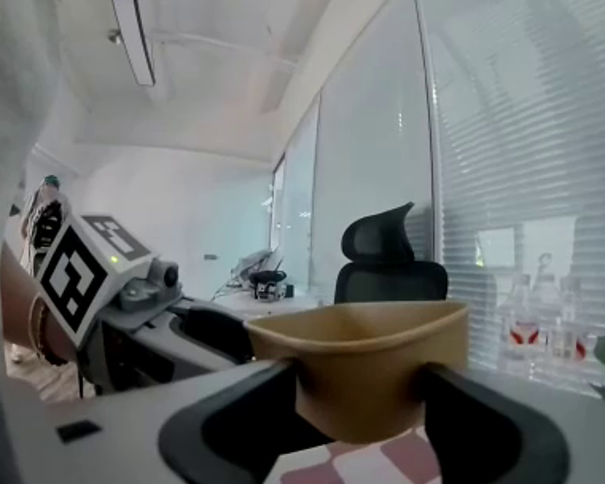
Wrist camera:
> Can you see the container? Yes or no?
yes
